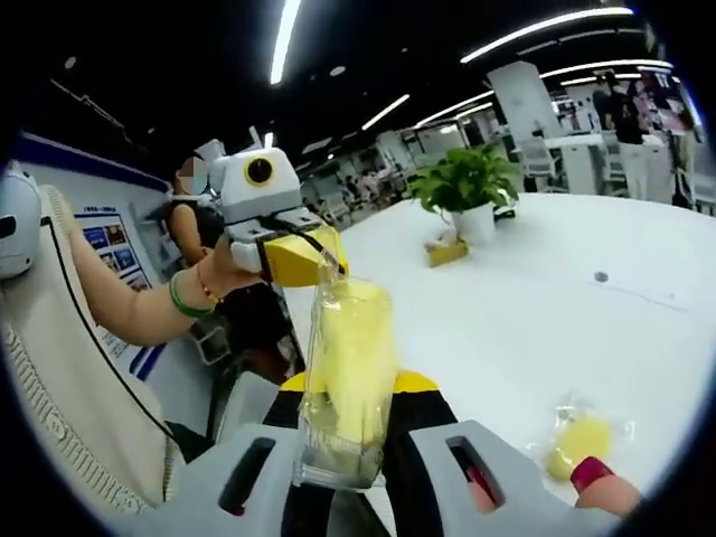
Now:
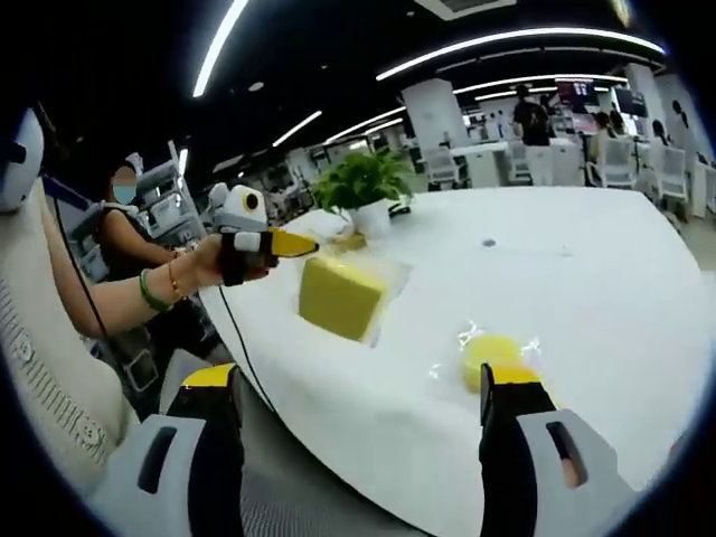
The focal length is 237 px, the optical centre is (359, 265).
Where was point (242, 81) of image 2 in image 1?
[321, 66]
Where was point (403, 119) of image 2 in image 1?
[492, 103]
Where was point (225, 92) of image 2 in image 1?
[304, 78]
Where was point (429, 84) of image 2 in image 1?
[514, 67]
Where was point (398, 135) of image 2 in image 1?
[489, 121]
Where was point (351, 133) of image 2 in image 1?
[441, 117]
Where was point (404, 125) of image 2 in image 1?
[494, 110]
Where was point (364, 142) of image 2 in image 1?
[454, 127]
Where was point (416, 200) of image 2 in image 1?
[520, 203]
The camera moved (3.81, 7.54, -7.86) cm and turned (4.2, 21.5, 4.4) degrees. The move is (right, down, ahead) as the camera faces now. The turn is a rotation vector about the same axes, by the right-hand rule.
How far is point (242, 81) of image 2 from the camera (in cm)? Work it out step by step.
Same point in image 1: (321, 66)
Lens distortion: too large to triangulate
Estimated depth ≈ 232.0 cm
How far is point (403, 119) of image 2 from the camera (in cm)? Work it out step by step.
Same point in image 1: (492, 103)
Lens distortion: too large to triangulate
Estimated depth ≈ 492.8 cm
